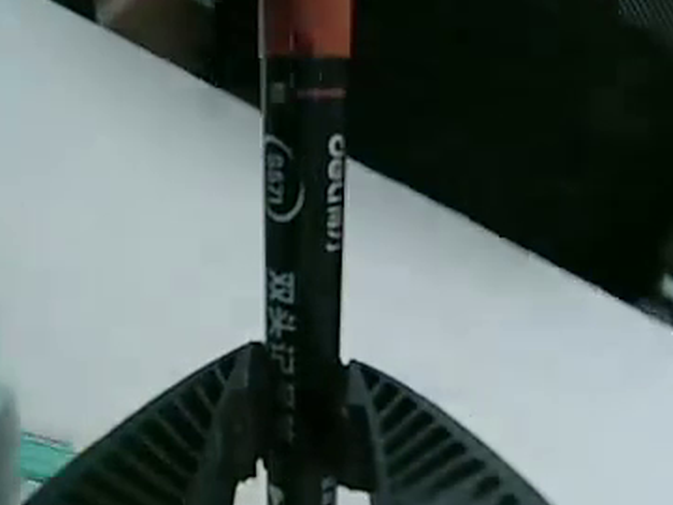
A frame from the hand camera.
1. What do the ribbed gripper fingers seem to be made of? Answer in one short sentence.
They seem to be made of flexible plastic or rubber.
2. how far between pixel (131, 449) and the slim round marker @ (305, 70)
5.7cm.
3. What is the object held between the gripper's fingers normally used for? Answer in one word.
Writing
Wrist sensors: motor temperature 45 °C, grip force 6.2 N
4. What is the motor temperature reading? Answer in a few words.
45 °C
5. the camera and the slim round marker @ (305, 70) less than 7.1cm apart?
No.
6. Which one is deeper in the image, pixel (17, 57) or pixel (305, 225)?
Pixel (17, 57).
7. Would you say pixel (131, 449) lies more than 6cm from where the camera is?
Yes.
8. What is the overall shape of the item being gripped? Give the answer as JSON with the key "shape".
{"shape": "cylinder"}
